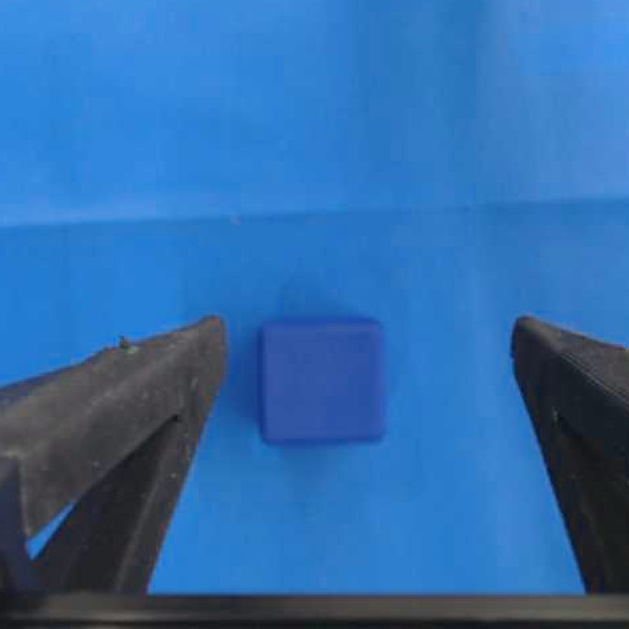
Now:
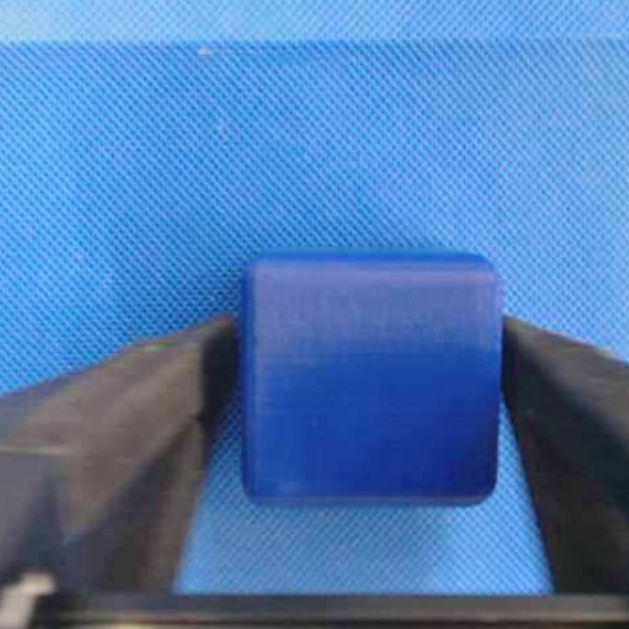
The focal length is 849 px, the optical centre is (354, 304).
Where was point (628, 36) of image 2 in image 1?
[458, 203]
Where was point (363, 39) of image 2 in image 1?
[317, 210]
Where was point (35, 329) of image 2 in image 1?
hidden
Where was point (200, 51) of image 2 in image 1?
[231, 219]
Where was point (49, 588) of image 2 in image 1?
on the gripper
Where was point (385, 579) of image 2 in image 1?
[340, 507]
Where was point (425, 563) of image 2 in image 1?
[362, 497]
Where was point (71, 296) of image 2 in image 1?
hidden
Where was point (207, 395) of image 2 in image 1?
on the gripper
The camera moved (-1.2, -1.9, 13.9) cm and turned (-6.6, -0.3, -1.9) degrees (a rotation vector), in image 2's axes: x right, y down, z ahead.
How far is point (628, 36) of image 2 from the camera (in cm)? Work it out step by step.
In image 1: (458, 203)
Lens distortion: small
Without the rotation = (458, 203) rotated by (6.6, 0.3, 1.9) degrees = (470, 106)
Disparity in x = 470 − 628 = -158 px
Pixels from centre = 470 − 354 = 116 px
Depth = (focal length × move right − pixels from centre × move ahead) ÷ disparity = (849 × (-1.2) − 116 × 13.9) ÷ (-158) = (-1018.8 − 1612.4) ÷ (-158) = -2631.2 ÷ (-158) = 16.7 cm
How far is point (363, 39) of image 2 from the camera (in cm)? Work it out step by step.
In image 1: (317, 210)
Lens distortion: small
Without the rotation = (317, 210) rotated by (6.6, 0.3, 1.9) degrees = (326, 108)
Disparity in y = 108 − 39 = 69 px
Pixels from centre = 108 − 304 = -196 px
Depth = (focal length × move down − pixels from centre × move ahead) ÷ disparity = (849 × (-1.9) − (-196) × 13.9) ÷ 69 = (-1613.1 − (-2724.4)) ÷ 69 = 1111.3 ÷ 69 = 16.1 cm
